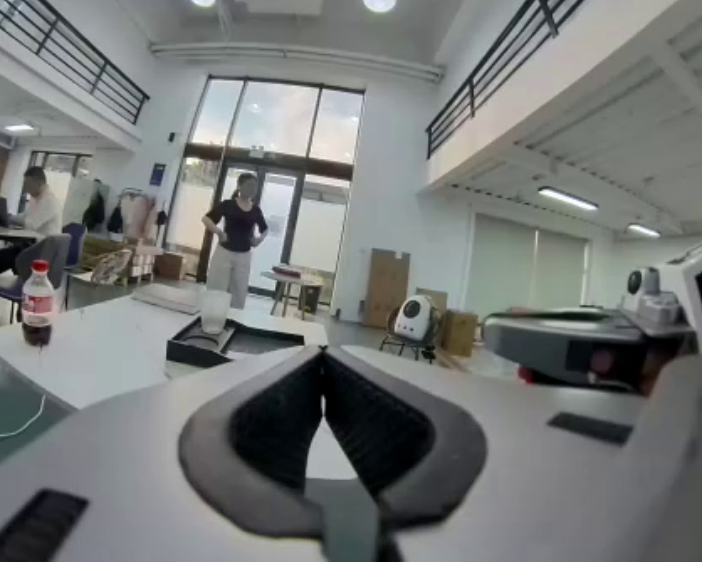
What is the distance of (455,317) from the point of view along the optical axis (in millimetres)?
2224

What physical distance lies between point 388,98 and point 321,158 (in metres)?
1.79

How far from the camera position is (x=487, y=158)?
2.77m

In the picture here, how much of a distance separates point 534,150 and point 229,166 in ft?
15.97

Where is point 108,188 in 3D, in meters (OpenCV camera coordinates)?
(-4.570, -1.535, 3.287)

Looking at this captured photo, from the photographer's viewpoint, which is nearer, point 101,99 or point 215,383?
point 215,383

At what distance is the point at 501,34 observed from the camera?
1875 millimetres

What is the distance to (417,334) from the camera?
231.1 centimetres

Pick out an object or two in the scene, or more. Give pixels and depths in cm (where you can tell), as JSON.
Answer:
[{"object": "person", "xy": [235, 237]}, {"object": "cup", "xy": [215, 309], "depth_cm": 60.5}]

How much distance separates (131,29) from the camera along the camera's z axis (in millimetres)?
2074

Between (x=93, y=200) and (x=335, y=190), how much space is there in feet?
15.02

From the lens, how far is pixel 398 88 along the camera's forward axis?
404.3 centimetres

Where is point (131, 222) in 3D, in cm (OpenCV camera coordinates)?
(-368.4, -83.5, 327.2)

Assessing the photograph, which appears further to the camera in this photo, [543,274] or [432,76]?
[543,274]

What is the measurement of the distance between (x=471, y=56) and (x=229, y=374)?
4783mm

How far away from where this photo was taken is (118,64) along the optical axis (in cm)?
224.6

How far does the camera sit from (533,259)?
4.83 meters
